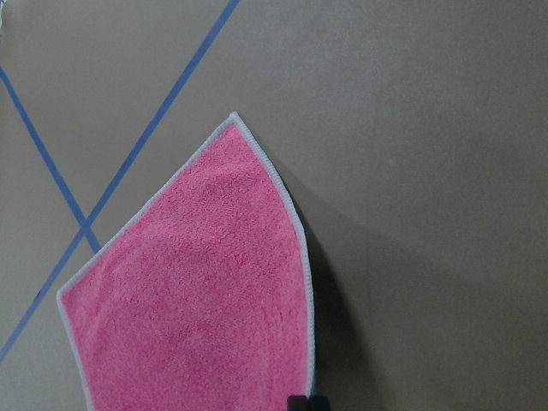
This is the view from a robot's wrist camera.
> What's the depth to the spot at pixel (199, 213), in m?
approximately 0.299 meters
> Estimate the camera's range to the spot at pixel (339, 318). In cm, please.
approximately 23.1 centimeters
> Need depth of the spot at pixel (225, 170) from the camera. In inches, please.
approximately 11.6 inches
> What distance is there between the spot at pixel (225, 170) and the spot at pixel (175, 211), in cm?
approximately 5.4 centimeters
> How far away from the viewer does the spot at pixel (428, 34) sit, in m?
approximately 0.233 meters
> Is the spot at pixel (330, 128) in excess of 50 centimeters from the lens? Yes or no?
no
